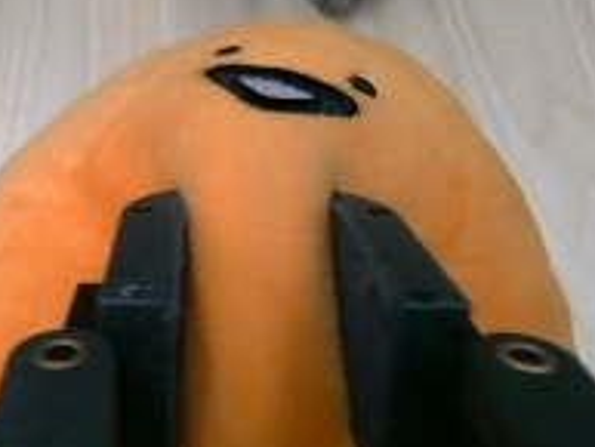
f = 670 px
[request] If I drew a straight line from the surface at [590, 359] to the surface at [479, 420], how long would it be? In millimetres, please. Leave out the unit.
[reply] 158
[request] Give me the depth of the surface at [319, 103]. In millimetres, please. Leave out the unit.
[reply] 132
[request] Depth reading at the surface at [590, 359]? In millimetres, please. Leave out the unit.
[reply] 211
[request] Would the surface at [359, 57] be farther from the viewpoint than the surface at [457, 217]? Answer yes or no.
[reply] Yes
[request] If I'm looking through this camera, how far away is the surface at [78, 217]? In millimetres, please. Leave out the unit.
[reply] 113
[request] In this photo, does the surface at [479, 420] lie less than 50 mm from the point the shot was taken from? Answer yes or no.
[reply] No
